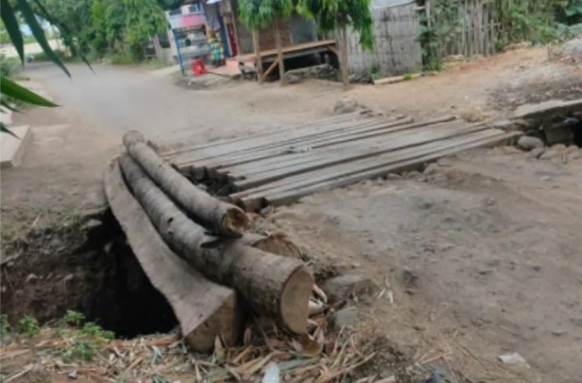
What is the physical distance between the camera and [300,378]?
9.21ft

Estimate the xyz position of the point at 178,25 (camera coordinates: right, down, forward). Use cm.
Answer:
(-372, -553, 2056)

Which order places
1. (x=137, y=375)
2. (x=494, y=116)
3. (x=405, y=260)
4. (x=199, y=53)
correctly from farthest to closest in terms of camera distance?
1. (x=199, y=53)
2. (x=494, y=116)
3. (x=405, y=260)
4. (x=137, y=375)

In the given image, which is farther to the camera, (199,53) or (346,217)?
(199,53)

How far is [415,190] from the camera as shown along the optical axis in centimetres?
496

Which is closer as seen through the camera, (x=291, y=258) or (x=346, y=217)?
(x=291, y=258)

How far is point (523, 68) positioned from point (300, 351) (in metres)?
8.57

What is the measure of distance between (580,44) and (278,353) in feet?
30.8

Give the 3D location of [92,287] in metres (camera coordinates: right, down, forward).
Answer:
(-1.95, 0.95, 6.09)

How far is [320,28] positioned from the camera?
11555 mm

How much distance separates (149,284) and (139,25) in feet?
69.6

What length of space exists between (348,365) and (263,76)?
42.6 feet

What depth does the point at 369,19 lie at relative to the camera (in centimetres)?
1097

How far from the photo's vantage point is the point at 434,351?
2672 millimetres

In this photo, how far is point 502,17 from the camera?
501 inches

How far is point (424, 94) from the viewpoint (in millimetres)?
9547

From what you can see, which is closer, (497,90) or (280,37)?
(497,90)

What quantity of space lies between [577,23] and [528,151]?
31.9 feet

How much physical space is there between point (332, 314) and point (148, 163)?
3.39m

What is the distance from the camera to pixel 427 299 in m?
3.20

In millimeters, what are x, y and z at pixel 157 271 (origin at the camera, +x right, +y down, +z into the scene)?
(-925, 555, 4285)

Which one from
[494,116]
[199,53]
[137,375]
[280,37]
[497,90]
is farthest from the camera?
[199,53]

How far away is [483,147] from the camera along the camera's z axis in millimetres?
5781
